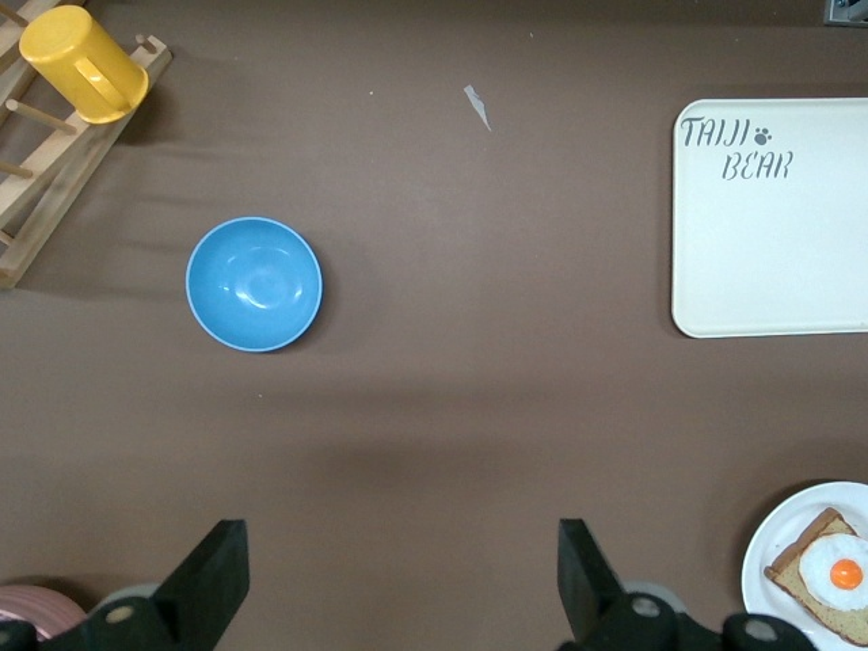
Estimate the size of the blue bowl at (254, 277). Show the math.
True span: about 13.4 cm
Edges: (186, 284), (322, 284)
Apparent span = 322 - 186 = 136 px
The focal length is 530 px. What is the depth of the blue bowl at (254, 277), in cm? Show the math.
Distance = focal length * true span / apparent span = 530 * 13.4 / 136 = 52.2 cm
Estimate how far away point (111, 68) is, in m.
0.476
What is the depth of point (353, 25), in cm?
56.1
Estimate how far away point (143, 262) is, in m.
0.572
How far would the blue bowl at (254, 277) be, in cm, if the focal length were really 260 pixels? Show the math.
Distance = focal length * true span / apparent span = 260 * 13.4 / 136 = 25.6 cm
